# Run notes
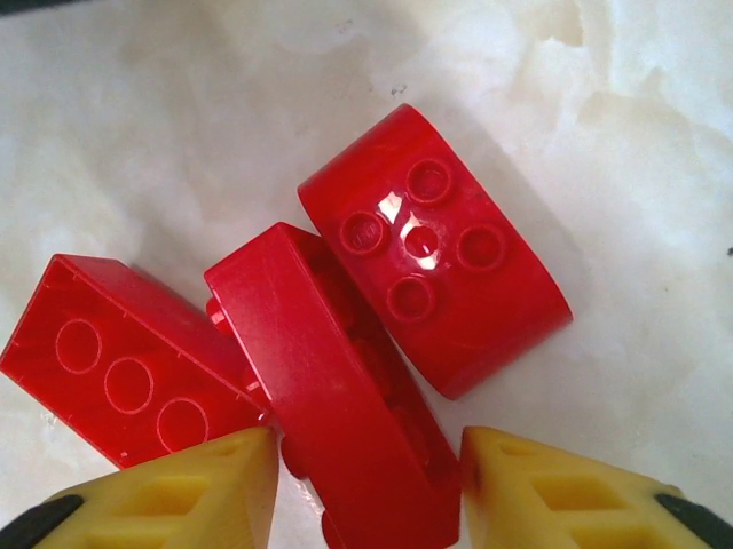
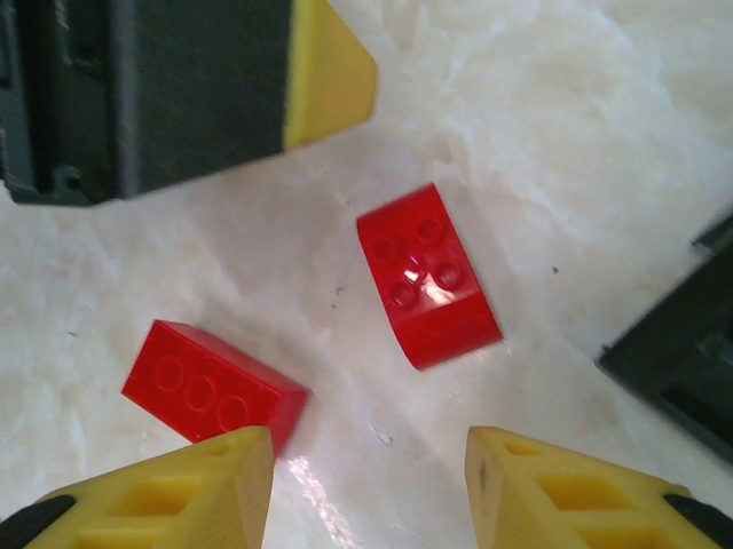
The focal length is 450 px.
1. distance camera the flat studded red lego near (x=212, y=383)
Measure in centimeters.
About 16.3 cm
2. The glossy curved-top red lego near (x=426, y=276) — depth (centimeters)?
About 14.7 cm
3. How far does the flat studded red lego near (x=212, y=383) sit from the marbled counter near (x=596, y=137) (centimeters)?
About 16.3 cm
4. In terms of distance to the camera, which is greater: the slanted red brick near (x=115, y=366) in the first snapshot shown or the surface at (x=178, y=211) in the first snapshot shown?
The surface at (x=178, y=211) in the first snapshot shown
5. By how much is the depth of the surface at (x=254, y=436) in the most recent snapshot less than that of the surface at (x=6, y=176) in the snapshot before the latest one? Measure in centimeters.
5.3 cm
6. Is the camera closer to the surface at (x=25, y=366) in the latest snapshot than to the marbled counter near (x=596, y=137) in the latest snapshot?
No
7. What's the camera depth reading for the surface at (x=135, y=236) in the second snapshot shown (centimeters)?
About 21.6 cm
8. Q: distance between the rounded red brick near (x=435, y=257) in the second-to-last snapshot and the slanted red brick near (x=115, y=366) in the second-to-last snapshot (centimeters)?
About 7.5 cm
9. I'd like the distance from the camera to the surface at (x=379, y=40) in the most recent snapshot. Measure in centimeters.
About 19.4 cm
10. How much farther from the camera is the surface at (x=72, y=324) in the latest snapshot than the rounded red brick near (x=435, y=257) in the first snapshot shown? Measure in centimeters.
13.2 cm
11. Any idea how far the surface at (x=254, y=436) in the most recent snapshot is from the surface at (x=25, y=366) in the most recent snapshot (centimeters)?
About 20.5 cm
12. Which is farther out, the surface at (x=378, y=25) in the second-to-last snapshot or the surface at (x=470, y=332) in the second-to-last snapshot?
The surface at (x=378, y=25) in the second-to-last snapshot
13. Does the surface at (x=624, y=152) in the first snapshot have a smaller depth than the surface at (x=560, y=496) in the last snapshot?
No
